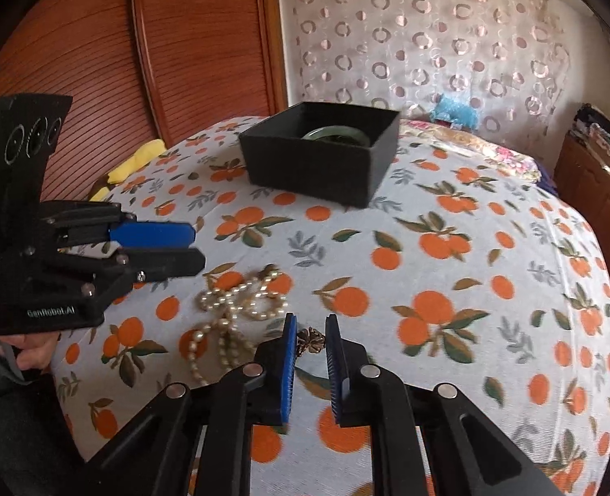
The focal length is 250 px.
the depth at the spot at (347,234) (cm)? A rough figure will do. 19 centimetres.
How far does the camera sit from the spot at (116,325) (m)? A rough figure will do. It's about 0.15 metres away.
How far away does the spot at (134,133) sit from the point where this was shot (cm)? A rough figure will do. It's 70 centimetres away.
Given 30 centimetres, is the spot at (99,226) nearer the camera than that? Yes
